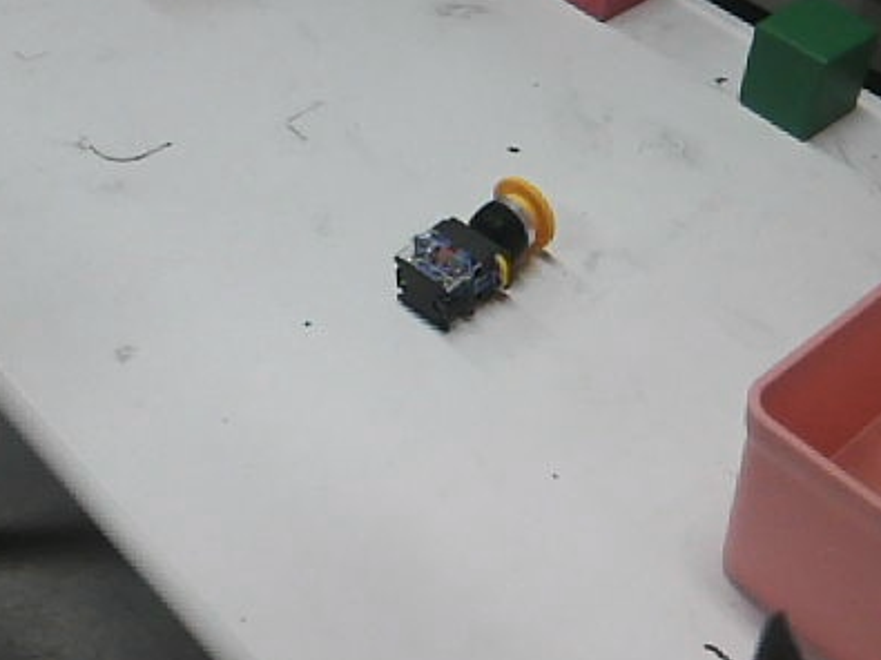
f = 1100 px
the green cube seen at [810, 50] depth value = 57.1 cm
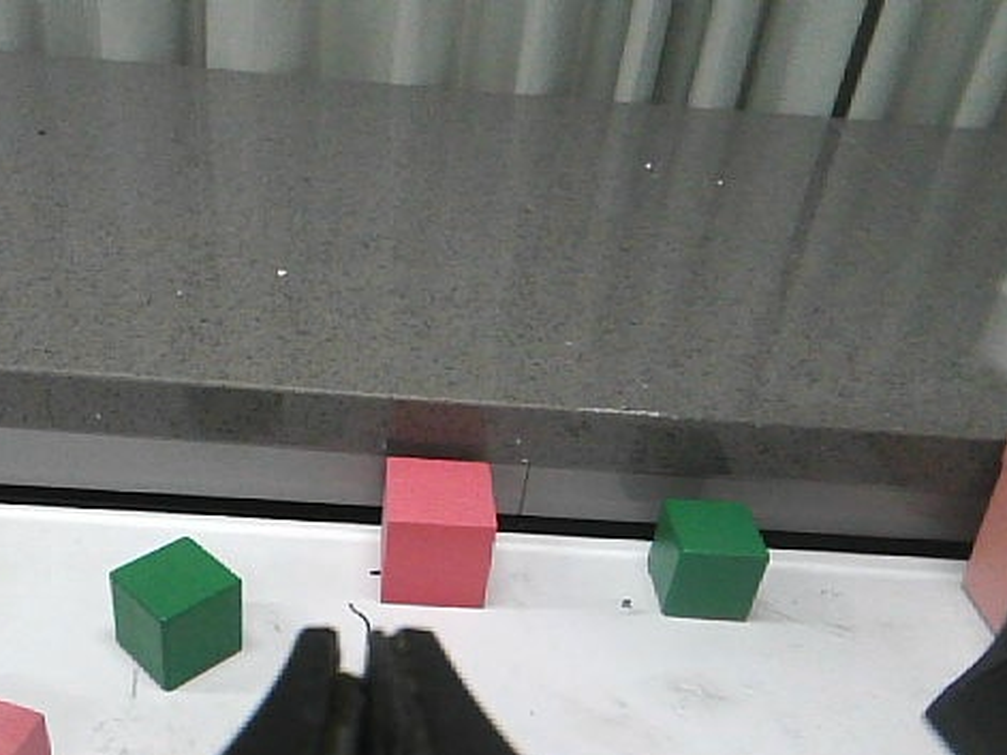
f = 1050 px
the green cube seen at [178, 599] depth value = 51.3 cm
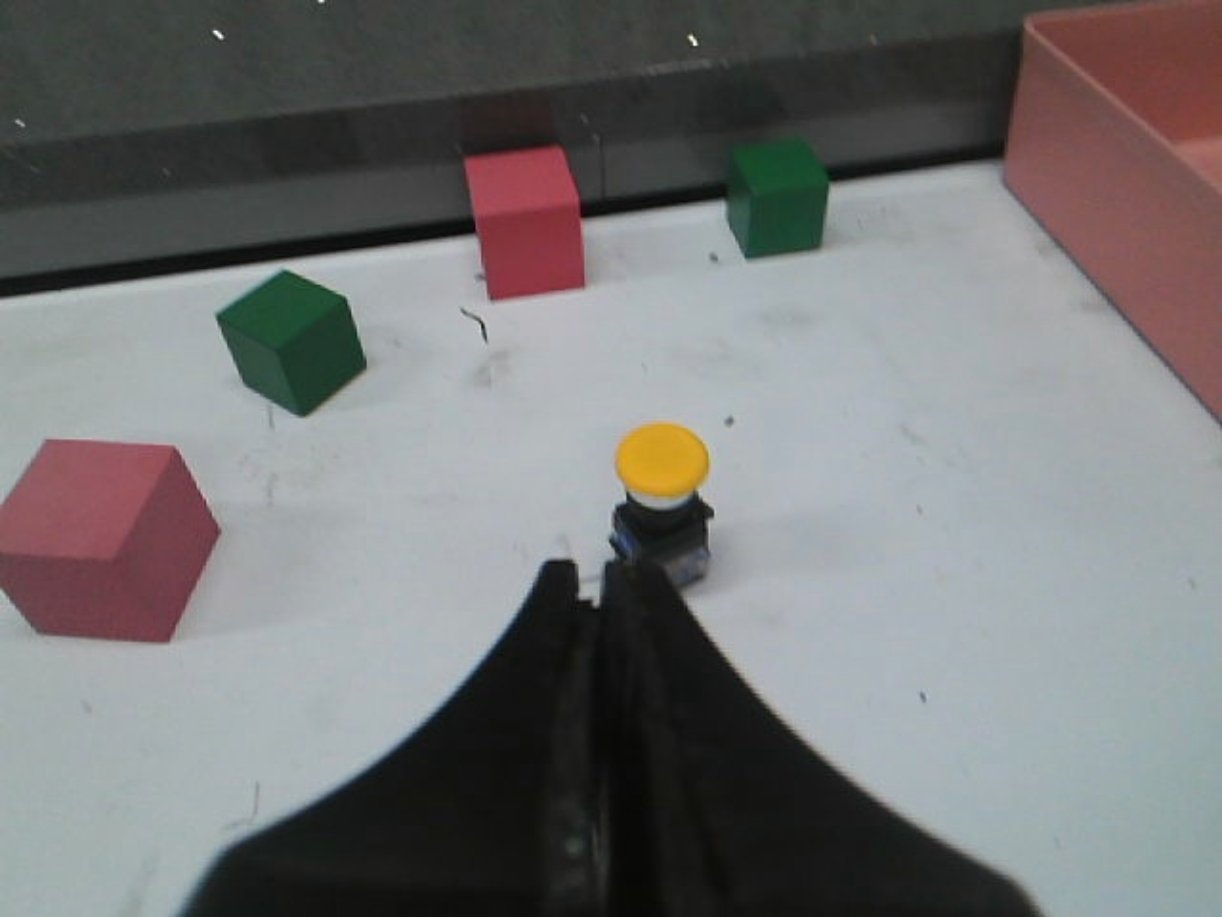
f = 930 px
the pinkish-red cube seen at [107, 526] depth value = 37.3 cm
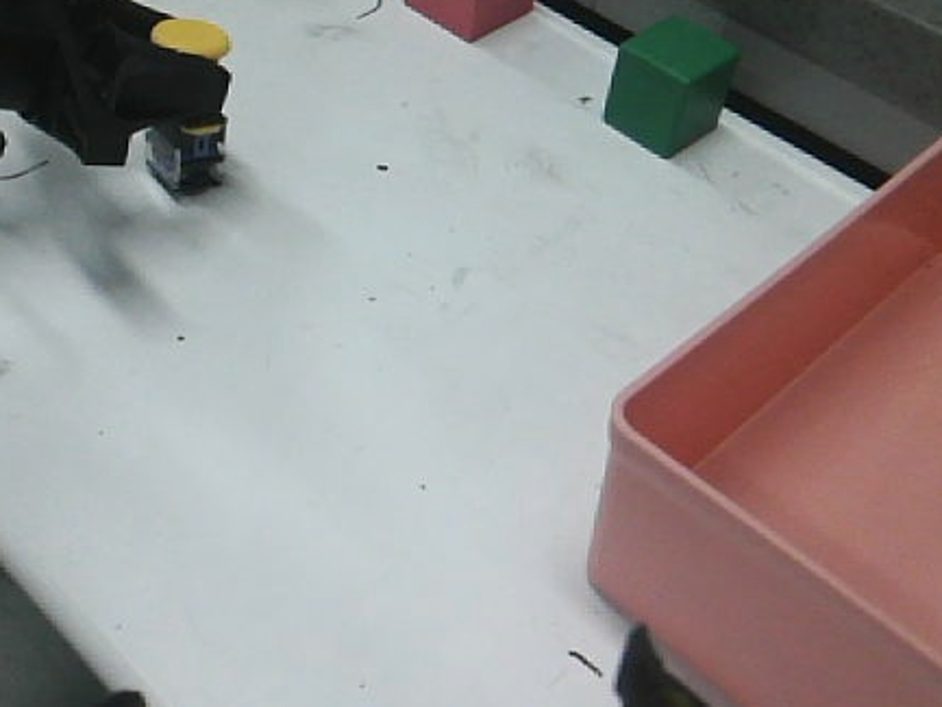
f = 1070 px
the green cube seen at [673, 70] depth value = 56.9 cm
